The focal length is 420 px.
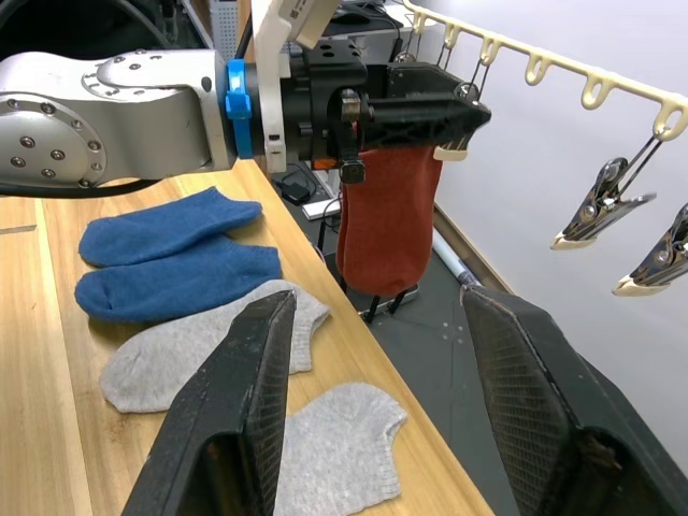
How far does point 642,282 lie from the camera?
0.233m

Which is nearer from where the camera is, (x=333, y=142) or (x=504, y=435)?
(x=504, y=435)

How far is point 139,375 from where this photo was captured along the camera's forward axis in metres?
0.332

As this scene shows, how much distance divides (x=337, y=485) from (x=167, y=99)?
10.40 inches

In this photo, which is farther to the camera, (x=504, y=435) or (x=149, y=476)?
(x=504, y=435)

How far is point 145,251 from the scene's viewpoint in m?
0.420

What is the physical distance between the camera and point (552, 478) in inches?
2.48

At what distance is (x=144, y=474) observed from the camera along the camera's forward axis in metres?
0.055

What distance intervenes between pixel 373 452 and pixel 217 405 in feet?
0.926

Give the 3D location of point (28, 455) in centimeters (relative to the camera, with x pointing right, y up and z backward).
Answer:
(-21.7, -13.6, -28.7)

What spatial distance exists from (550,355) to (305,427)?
11.28 inches

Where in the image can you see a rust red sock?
(387,220)

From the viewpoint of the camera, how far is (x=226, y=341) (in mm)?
76

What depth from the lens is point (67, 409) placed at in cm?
31.1

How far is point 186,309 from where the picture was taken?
1.245 feet

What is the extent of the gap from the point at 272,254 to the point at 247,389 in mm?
383

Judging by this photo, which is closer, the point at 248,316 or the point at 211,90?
the point at 248,316

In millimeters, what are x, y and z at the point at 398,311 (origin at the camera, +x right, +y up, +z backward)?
(157, -160, -1237)
